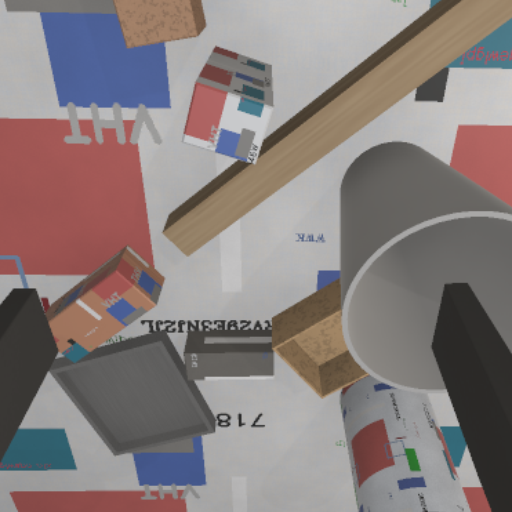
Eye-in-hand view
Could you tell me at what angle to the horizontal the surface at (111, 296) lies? Around 0°
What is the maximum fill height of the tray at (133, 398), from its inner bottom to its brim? Around 0.3 in
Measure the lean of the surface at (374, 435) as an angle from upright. Around 0°
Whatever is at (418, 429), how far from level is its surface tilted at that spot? Around 90°
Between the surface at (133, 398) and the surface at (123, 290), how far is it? Around 4.9 in
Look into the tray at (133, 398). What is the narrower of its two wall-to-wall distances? Around 3.1 in
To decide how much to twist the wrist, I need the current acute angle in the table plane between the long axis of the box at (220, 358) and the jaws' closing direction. Around 1°
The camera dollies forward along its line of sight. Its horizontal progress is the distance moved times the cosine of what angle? Around 59°
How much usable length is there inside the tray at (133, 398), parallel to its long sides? Around 3.6 in
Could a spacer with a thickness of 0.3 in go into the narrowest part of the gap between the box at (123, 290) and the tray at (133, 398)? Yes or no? Yes
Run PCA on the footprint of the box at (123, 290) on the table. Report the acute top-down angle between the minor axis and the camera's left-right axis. Around 49°
